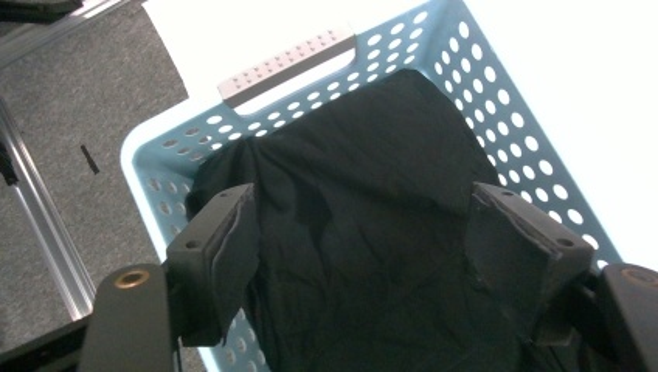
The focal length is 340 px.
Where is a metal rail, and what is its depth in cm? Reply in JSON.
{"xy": [48, 225], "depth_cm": 90.3}
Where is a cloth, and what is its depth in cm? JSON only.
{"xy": [373, 140], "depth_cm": 23.1}
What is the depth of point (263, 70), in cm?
18.1
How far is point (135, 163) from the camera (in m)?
0.179
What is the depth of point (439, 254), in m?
0.225
